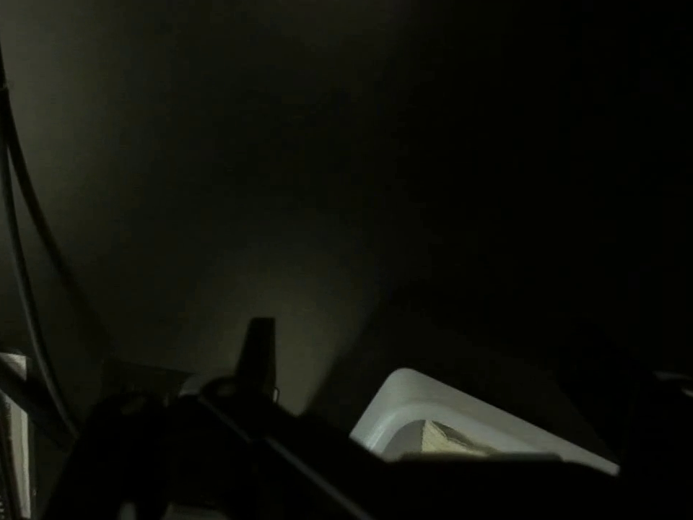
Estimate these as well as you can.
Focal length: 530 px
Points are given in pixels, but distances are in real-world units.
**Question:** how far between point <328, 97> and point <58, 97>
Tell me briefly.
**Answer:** Looks like 20.1 centimeters.

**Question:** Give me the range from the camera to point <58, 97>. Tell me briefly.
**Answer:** 38.5 centimeters.

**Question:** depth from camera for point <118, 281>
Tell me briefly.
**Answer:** I'd say 43.8 centimeters.

